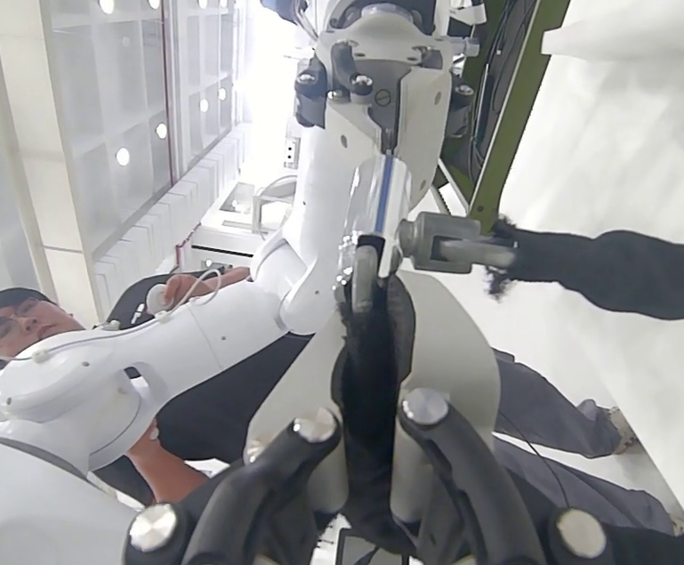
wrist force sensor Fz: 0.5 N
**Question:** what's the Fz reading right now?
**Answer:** The wrist force sensor reads 0.5 N on Fz.

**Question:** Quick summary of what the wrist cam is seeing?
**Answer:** A black gripper in the foreground with a white robot arm, some fuzzy black material around a grey metal fitting, and a person in dark clothes at the left under a lit ceiling.

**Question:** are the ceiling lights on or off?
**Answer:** They're on

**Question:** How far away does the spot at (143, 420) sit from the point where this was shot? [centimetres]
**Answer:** 48.5

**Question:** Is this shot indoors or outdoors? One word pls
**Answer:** Indoors

